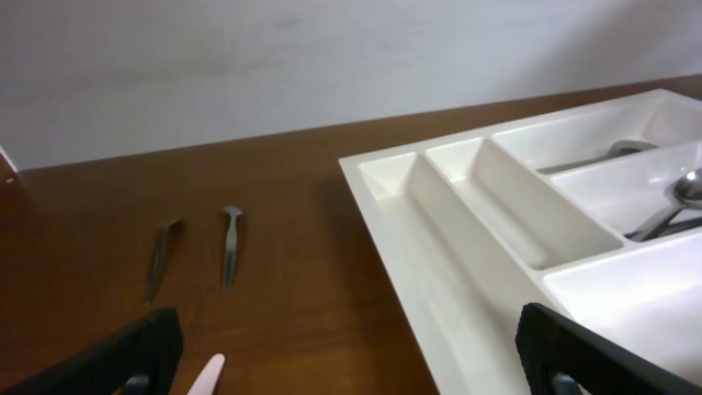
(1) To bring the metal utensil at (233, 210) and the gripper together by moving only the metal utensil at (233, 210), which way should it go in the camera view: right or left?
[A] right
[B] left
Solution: [A]
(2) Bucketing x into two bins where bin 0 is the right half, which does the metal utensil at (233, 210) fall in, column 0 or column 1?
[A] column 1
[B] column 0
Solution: [A]
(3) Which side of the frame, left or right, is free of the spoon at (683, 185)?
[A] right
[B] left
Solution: [B]
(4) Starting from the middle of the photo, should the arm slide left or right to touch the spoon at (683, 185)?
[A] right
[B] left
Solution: [A]
